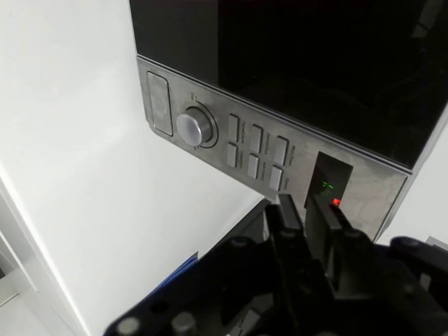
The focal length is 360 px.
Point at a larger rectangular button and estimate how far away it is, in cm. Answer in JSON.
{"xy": [158, 104], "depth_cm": 30.9}
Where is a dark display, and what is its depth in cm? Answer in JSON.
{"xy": [330, 174], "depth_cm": 22.7}
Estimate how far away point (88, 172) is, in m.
0.322
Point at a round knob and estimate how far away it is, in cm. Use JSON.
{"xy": [195, 127], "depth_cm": 27.5}
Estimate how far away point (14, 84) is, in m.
0.238
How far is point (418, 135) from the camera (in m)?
0.177
